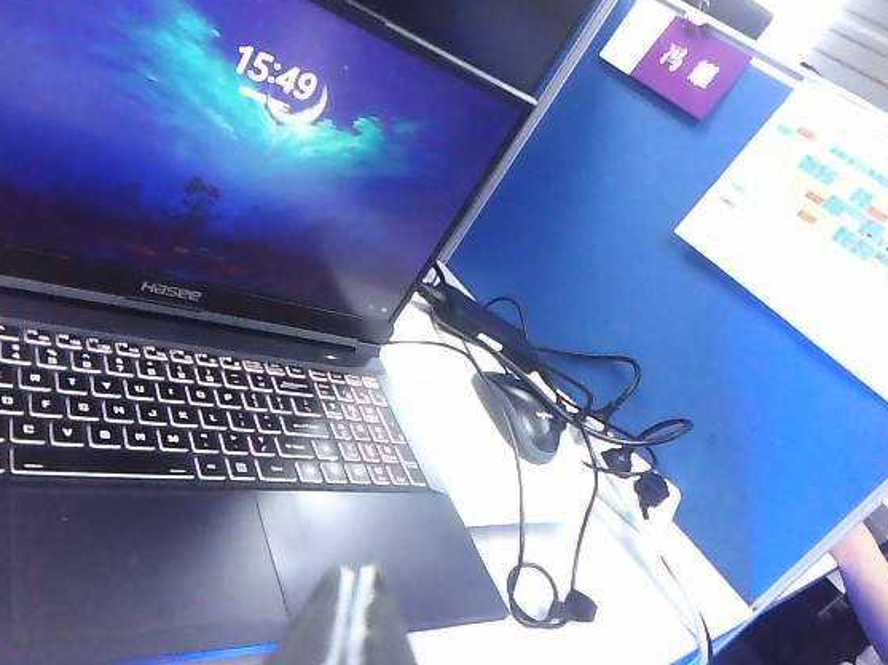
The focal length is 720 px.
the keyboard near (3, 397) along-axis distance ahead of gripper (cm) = 22.6
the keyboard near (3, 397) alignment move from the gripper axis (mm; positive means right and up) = -205, -148
